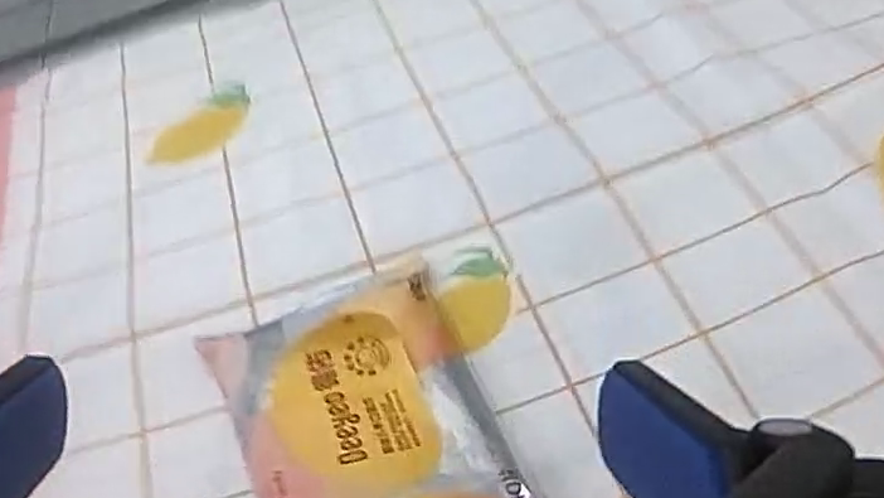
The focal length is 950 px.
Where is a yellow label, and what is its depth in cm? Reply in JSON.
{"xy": [353, 414], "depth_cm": 28.9}
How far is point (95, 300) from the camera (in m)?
0.390
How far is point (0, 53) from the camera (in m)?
1.569
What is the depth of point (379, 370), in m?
0.301
